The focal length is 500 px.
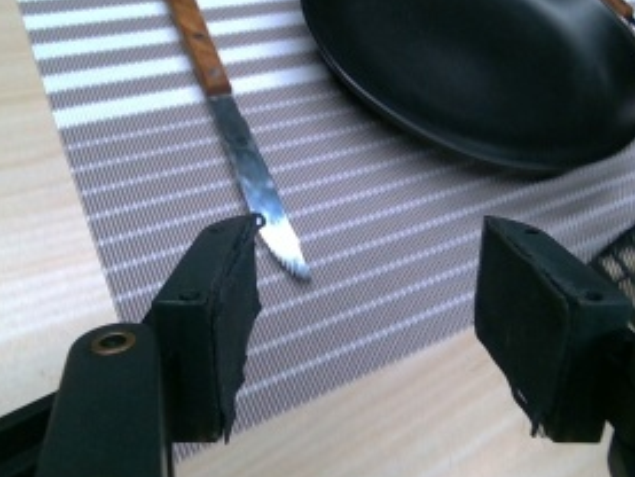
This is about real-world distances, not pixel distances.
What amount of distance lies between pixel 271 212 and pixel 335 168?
0.141 ft

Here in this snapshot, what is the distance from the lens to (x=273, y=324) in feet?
0.644

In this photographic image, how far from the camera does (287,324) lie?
19.7 cm

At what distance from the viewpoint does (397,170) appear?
0.247 metres

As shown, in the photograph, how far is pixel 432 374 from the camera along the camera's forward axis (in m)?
0.198

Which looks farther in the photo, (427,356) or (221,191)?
(221,191)

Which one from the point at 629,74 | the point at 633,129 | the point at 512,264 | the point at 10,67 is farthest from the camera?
the point at 629,74

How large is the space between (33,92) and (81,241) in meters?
0.084

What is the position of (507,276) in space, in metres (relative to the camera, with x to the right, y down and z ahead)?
(0.035, 0.007, 0.090)

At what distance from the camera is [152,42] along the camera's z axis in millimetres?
260

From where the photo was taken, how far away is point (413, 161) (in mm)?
252

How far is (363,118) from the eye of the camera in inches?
10.27

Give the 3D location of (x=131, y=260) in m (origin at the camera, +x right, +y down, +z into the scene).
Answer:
(-0.073, 0.009, 0.198)

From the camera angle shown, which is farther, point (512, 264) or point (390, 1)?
point (390, 1)

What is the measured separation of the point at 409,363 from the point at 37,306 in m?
0.142

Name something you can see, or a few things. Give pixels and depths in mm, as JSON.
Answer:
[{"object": "black plate", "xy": [477, 53], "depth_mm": 297}, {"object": "wooden-handled knife", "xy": [234, 118], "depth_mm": 239}]

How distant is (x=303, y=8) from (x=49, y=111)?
13.4 cm

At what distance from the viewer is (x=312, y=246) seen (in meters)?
0.217
